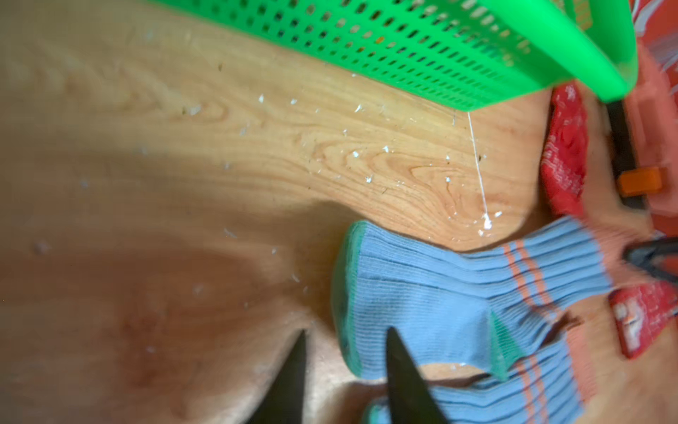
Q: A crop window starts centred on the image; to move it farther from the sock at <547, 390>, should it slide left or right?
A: left
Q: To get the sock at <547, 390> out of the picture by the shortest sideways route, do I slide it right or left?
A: right
